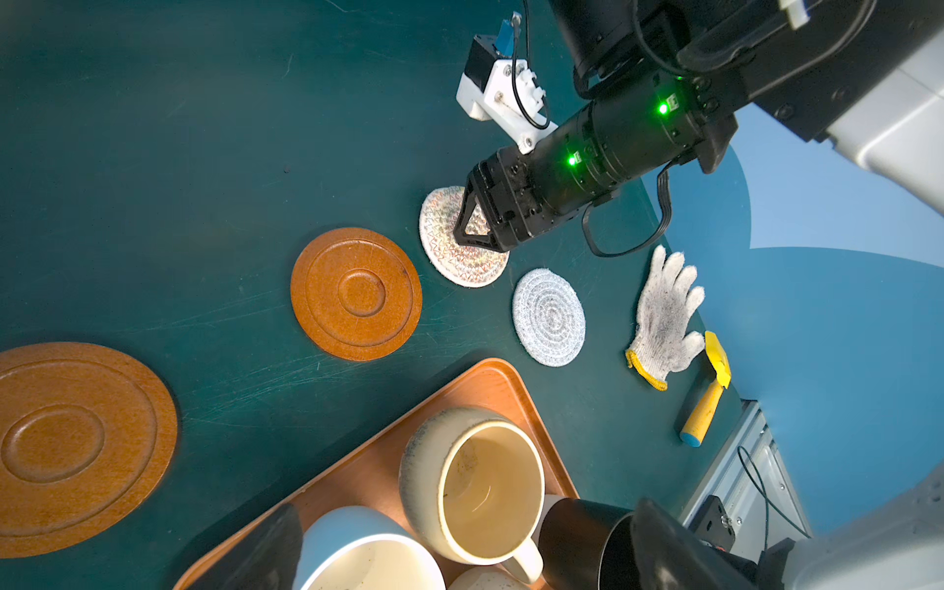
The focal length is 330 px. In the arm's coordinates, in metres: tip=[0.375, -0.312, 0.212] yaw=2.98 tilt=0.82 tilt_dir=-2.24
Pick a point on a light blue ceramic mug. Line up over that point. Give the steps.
Light blue ceramic mug: pixel (349, 539)
Where the gripper would land: (347, 443)
Error right in the picture: about -0.013 m
Error up in the picture: about -0.034 m
Picture right, in the arm's axes = (cos(yaw), sin(yaw)) = (cos(2.98), sin(2.98)) = (-0.987, 0.161)
Picture up, in the arm's axes = (-sin(yaw), cos(yaw)) = (-0.161, -0.987)
Move = error right * picture right + error up * picture up = -0.013 * (-0.987, 0.161) + (-0.034) * (-0.161, -0.987) = (0.018, 0.031) m
Target = tip + move = (0.375, -0.312) + (0.018, 0.031) = (0.393, -0.281) m
Length of the move = sqrt(0.018^2 + 0.031^2) = 0.036 m
Lined up to begin with (within 0.02 m)? 0.036 >= 0.02, so no
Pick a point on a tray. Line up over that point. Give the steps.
Tray: pixel (359, 482)
Where the gripper would land: (347, 443)
Error right in the picture: about 0.010 m
Error up in the picture: about -0.028 m
Picture right, in the arm's axes = (cos(yaw), sin(yaw)) = (cos(2.98), sin(2.98)) = (-0.987, 0.161)
Picture up, in the arm's axes = (-sin(yaw), cos(yaw)) = (-0.161, -0.987)
Move = error right * picture right + error up * picture up = 0.010 * (-0.987, 0.161) + (-0.028) * (-0.161, -0.987) = (-0.005, 0.029) m
Target = tip + move = (0.375, -0.312) + (-0.005, 0.029) = (0.370, -0.283) m
Length of the move = sqrt((-0.005)^2 + 0.029^2) = 0.029 m
Lined up to begin with (within 0.02 m)? 0.029 >= 0.02, so no
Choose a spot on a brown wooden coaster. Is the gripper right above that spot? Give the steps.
Brown wooden coaster: pixel (86, 406)
Where the gripper would land: (347, 443)
Error right in the picture: about -0.153 m
Error up in the picture: about 0.029 m
Picture right, in the arm's axes = (cos(yaw), sin(yaw)) = (cos(2.98), sin(2.98)) = (-0.987, 0.161)
Picture up, in the arm's axes = (-sin(yaw), cos(yaw)) = (-0.161, -0.987)
Move = error right * picture right + error up * picture up = -0.153 * (-0.987, 0.161) + 0.029 * (-0.161, -0.987) = (0.146, -0.053) m
Target = tip + move = (0.375, -0.312) + (0.146, -0.053) = (0.521, -0.365) m
Length of the move = sqrt(0.146^2 + (-0.053)^2) = 0.155 m
Lined up (within 0.02 m)? 0.155 >= 0.02, so no
